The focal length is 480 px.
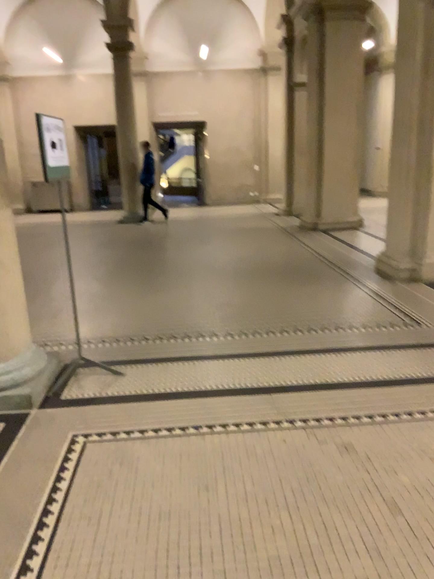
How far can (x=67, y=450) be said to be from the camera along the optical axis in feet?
8.83

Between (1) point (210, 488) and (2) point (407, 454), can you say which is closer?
(1) point (210, 488)

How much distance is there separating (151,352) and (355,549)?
7.95 feet

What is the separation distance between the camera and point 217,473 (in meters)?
2.45

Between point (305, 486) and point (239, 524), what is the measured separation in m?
0.41

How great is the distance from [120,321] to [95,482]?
2464 mm

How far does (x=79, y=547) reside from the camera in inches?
78.8

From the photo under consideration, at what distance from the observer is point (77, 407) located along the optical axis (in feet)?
10.3

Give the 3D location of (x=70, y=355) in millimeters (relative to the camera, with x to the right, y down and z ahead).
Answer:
(-1204, 593, 3988)

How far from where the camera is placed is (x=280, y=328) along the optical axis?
178 inches

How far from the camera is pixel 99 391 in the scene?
3350 mm

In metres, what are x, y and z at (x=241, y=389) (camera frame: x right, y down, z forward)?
(0.18, 0.73, 3.36)

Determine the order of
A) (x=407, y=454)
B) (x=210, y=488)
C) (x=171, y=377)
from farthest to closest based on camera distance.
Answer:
(x=171, y=377)
(x=407, y=454)
(x=210, y=488)

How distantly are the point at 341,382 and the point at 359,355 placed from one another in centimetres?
54

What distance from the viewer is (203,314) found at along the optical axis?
4.94m

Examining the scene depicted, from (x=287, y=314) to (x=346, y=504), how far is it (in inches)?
109

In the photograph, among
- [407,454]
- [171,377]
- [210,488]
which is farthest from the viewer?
[171,377]

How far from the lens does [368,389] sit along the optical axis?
3297mm

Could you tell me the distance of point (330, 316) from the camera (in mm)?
4766

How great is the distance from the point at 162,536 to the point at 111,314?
3.13m

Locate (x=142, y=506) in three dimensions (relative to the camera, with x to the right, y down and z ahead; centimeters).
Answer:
(-34, 103, 222)

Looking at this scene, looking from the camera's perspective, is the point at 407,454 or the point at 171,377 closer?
the point at 407,454
